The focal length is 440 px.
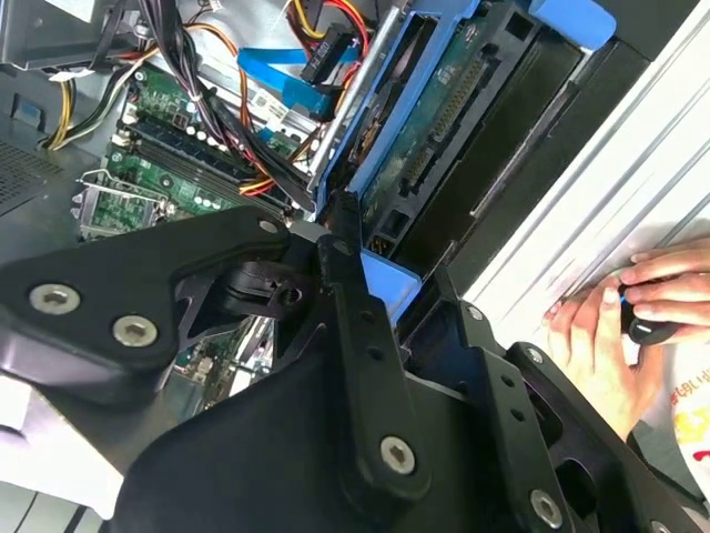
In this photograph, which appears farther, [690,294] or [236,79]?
[690,294]

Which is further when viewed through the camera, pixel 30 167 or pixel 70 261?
pixel 30 167

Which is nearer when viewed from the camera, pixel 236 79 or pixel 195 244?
pixel 195 244

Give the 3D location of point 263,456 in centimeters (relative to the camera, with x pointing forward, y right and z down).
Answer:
(6.1, -1.2, 2.7)

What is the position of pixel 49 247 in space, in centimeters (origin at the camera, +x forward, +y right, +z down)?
(35.9, -25.0, -1.4)

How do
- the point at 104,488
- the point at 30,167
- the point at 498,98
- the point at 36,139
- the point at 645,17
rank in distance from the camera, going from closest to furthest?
the point at 104,488, the point at 498,98, the point at 645,17, the point at 30,167, the point at 36,139

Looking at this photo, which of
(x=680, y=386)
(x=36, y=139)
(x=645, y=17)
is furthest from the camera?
(x=680, y=386)

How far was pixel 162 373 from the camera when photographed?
0.065 metres

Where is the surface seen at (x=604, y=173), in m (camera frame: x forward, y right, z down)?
(0.385, 0.221, -0.080)

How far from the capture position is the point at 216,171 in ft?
1.174

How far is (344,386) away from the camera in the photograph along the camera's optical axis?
7.1 centimetres

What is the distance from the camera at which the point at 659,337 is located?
1.309 feet

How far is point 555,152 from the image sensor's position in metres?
0.200

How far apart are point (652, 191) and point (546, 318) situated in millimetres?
154

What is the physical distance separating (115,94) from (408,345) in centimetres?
32.5

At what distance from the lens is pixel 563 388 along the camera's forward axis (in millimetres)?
106

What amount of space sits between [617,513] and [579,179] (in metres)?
0.362

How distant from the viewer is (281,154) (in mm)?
318

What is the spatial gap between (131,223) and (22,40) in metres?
0.205

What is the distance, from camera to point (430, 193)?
126 millimetres

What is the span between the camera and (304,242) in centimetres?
11.5

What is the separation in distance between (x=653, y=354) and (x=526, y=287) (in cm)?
14.6

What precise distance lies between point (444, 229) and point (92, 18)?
181 mm
